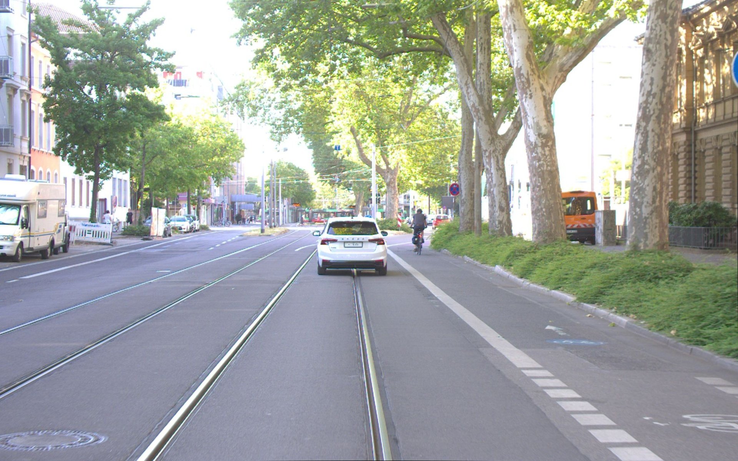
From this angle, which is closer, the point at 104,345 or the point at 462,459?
the point at 462,459

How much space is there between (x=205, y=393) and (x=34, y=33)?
6414cm

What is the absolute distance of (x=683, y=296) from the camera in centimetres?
1687

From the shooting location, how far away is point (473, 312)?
2073 centimetres

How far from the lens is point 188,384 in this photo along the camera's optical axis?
11622 mm

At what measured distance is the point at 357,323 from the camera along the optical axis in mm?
18328

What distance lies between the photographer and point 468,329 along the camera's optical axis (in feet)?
57.5

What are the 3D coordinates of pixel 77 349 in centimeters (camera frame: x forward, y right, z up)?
(1472, -323, -137)

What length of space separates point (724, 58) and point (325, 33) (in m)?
17.8

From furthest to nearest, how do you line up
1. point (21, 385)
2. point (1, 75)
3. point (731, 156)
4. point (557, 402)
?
point (1, 75), point (731, 156), point (21, 385), point (557, 402)

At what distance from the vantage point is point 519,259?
109ft

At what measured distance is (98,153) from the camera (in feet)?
232

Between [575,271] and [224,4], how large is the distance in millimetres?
24715

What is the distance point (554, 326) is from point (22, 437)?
1081 centimetres

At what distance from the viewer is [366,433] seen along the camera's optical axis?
9.17 metres

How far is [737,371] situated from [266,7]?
45.8 metres

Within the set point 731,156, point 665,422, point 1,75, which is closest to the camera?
point 665,422

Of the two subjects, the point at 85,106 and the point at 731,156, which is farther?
the point at 85,106

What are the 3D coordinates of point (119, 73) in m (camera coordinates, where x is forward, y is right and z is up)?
(67.37, -12.62, 7.74)

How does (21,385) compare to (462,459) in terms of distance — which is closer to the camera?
(462,459)

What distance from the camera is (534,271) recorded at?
30.1 m

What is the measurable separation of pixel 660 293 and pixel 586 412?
9.00 meters

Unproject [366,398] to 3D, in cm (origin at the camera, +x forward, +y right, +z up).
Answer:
(1091, 0, -143)
